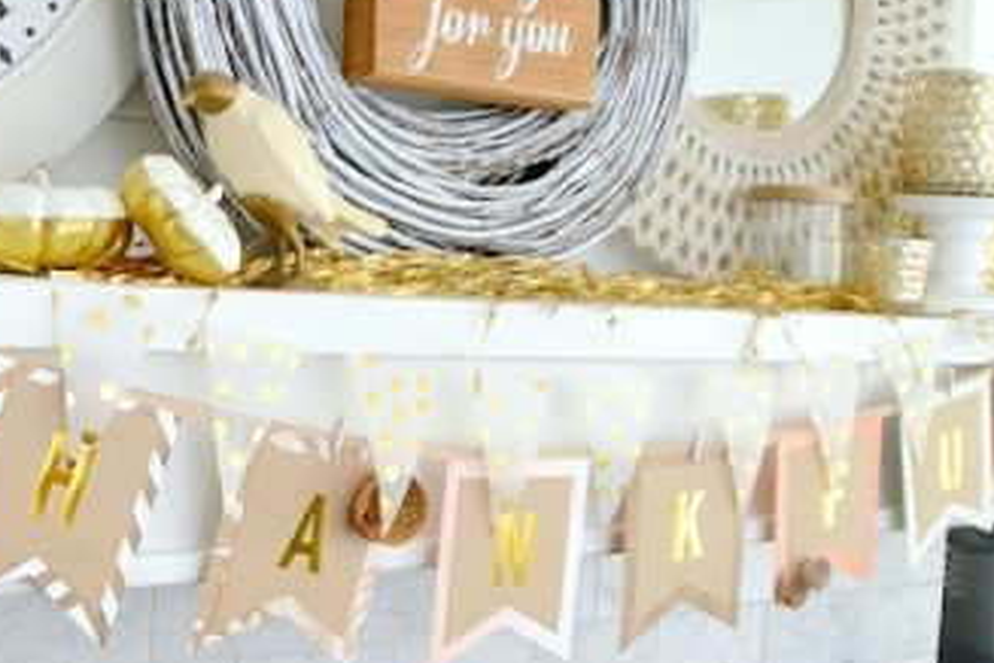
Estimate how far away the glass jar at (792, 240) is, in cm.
140.1
